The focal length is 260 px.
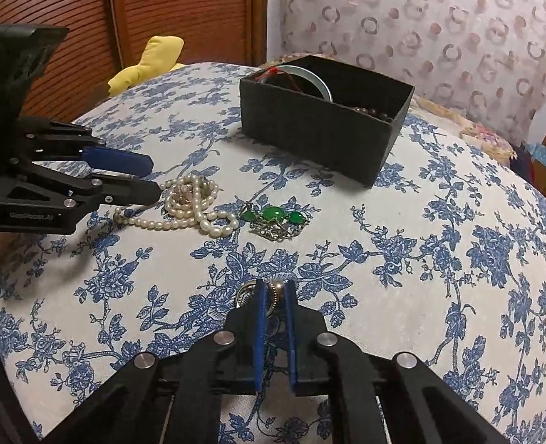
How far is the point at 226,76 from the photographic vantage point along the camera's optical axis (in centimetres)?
35.2

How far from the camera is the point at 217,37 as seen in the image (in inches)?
36.75

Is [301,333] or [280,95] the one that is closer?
[301,333]

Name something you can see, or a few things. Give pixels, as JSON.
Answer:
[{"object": "rings", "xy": [274, 296]}]

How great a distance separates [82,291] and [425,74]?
2.15 metres

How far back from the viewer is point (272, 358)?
11.0 cm

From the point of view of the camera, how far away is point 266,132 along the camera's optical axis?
0.697ft

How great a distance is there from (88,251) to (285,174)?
15.7 centimetres

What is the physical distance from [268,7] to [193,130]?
87.62 inches

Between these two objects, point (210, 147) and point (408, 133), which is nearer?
point (210, 147)

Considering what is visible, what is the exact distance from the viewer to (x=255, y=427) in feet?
0.29

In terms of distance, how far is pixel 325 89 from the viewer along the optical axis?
0.21 metres

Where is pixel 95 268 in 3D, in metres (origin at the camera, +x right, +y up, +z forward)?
(-0.116, -0.030, 0.136)

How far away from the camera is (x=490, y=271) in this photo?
13.7 centimetres

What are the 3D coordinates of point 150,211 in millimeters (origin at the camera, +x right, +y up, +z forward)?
(-87, 7, 168)

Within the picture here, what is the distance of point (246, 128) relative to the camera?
0.22 meters

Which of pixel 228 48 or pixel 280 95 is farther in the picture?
pixel 228 48

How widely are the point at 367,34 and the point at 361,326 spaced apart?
6.951 ft
